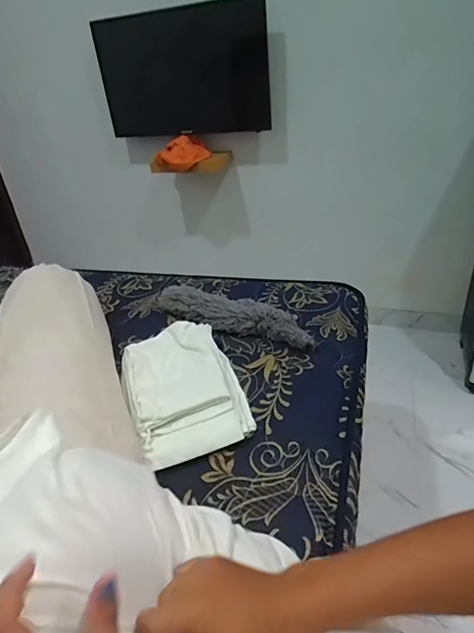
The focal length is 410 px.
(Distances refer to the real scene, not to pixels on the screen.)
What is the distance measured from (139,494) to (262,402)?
0.373m

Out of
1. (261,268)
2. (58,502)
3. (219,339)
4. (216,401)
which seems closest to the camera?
(58,502)

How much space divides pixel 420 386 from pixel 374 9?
3.847 feet

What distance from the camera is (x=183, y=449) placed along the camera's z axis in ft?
2.161

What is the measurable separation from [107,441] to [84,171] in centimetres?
162.5

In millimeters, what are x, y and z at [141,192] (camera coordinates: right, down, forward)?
(-430, -559, 1842)

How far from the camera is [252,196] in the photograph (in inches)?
70.97

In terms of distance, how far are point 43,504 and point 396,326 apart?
5.430ft

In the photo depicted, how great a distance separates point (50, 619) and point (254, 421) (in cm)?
44.4

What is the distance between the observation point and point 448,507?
1.151 meters

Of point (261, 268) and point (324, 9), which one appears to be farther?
point (261, 268)

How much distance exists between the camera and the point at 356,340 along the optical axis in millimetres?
881

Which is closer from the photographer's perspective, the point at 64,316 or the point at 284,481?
the point at 284,481

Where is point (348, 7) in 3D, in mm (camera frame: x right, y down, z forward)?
(259, -717, 948)

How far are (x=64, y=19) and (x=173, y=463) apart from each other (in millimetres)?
1636

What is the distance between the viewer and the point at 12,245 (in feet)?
6.909

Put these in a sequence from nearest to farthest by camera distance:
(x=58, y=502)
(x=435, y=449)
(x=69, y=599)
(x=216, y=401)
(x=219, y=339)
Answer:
(x=69, y=599), (x=58, y=502), (x=216, y=401), (x=219, y=339), (x=435, y=449)

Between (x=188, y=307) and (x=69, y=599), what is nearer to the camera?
(x=69, y=599)

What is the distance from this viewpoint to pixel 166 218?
186.7 cm

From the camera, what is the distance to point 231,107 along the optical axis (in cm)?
152.4

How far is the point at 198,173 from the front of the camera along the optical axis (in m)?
1.582

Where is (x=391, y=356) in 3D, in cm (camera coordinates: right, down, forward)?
(61.4, 16.0, 162.1)

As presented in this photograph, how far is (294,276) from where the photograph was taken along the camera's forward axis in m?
2.015
